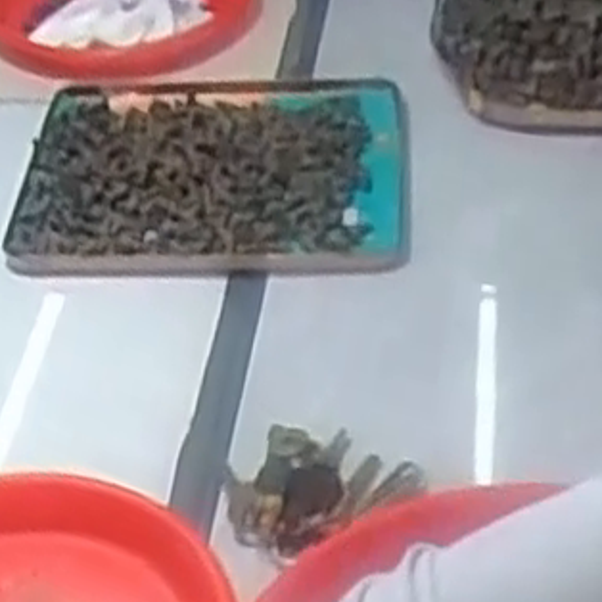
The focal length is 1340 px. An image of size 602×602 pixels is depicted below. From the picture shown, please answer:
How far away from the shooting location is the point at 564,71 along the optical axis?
0.994 meters

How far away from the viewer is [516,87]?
999 millimetres

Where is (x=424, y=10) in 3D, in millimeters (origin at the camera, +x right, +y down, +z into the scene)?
(101, -239, 1127)

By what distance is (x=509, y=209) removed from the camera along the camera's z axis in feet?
3.012

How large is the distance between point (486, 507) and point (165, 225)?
37.0 centimetres

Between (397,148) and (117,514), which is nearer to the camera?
(117,514)

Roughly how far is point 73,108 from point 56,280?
190mm

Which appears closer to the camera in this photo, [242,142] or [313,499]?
[313,499]

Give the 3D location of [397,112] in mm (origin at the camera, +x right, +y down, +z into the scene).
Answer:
(71, -139, 1004)

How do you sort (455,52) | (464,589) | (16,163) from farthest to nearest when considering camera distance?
(455,52) > (16,163) > (464,589)

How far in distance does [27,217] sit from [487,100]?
346 millimetres

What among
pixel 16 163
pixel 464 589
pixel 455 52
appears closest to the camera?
pixel 464 589

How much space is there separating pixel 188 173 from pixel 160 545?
0.349 meters

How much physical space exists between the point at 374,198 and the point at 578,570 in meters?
0.586

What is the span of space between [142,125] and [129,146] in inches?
1.35

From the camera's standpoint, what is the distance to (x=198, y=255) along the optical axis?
0.883m

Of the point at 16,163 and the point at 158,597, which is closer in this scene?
the point at 158,597

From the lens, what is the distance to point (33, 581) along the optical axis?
66.4 centimetres

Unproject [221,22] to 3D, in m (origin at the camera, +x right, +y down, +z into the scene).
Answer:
(-0.065, -0.225, 1.098)

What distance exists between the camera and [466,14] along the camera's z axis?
1083 mm

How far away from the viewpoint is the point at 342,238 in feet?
2.939

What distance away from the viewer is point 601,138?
961mm

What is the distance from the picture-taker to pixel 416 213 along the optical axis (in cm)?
91.1
